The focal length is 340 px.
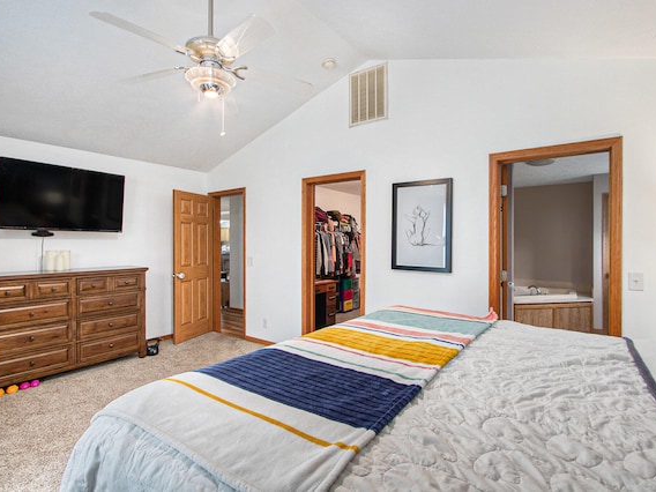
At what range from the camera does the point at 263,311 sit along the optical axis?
418 centimetres

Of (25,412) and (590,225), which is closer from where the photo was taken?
(25,412)

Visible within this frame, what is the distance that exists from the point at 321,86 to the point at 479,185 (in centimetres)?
194

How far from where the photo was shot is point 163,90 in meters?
3.01

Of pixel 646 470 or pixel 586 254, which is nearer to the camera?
pixel 646 470

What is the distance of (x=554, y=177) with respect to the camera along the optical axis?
4.62 m

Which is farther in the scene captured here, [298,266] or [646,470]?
[298,266]

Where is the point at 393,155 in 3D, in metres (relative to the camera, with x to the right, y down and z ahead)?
(0.62, -0.85, 3.15)

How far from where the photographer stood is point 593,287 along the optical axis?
455 centimetres

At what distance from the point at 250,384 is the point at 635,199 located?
2.60 metres

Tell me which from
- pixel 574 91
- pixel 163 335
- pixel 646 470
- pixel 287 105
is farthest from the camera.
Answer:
pixel 163 335

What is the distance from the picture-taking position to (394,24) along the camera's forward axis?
2428mm

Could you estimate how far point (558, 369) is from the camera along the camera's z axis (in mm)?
1226

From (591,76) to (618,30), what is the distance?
1.69 ft

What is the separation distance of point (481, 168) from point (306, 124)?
6.44 feet

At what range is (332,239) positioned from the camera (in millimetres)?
5250

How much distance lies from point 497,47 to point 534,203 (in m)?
3.74

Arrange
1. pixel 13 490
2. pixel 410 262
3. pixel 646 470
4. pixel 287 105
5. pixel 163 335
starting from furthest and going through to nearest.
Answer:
pixel 163 335 → pixel 287 105 → pixel 410 262 → pixel 13 490 → pixel 646 470

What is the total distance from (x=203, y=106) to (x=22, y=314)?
94.5 inches

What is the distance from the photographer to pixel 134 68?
268 cm

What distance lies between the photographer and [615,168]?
219 centimetres

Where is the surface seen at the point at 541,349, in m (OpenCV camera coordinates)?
(0.93, 0.45, 1.44)

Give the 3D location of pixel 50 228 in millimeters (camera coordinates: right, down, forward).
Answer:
(-2629, -169, 3290)
